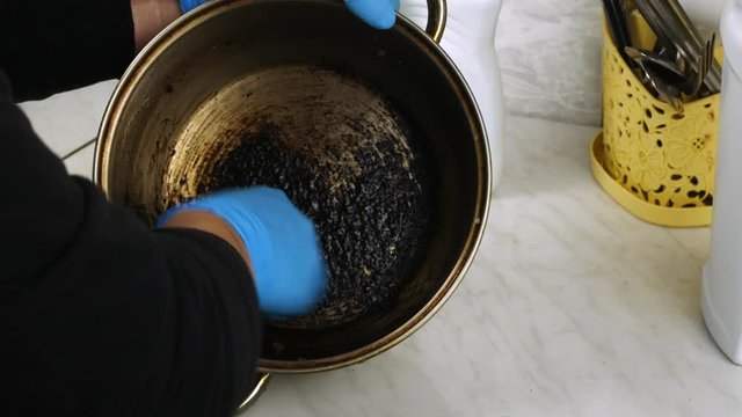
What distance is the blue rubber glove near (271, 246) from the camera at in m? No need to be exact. Around 0.83 metres.
